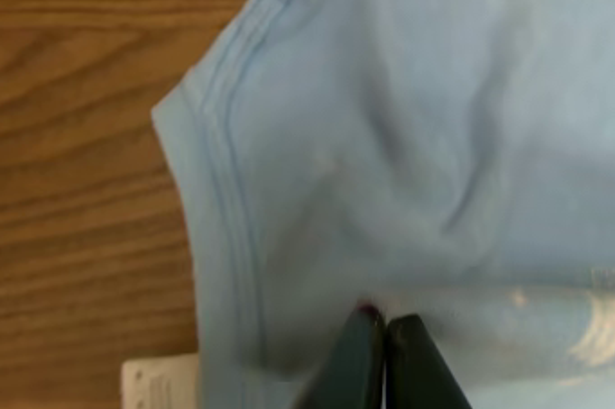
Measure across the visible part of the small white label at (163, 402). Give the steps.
Actual span ≈ 2.3 cm
Opposite edges: (123, 404), (197, 402)
Span in pixels = √((197 - 123)² + (404 - 402)²) = 74 px
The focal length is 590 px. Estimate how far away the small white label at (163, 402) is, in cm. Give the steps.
Distance from the camera = focal length · actual span / span in pixels = 590 · 2.3 / 74 = 18.3 cm
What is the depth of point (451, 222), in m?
0.201
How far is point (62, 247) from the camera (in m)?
0.188
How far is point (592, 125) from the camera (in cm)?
21.3
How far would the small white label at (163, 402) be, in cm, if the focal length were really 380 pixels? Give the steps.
Distance from the camera = focal length · actual span / span in pixels = 380 · 2.3 / 74 = 11.8 cm
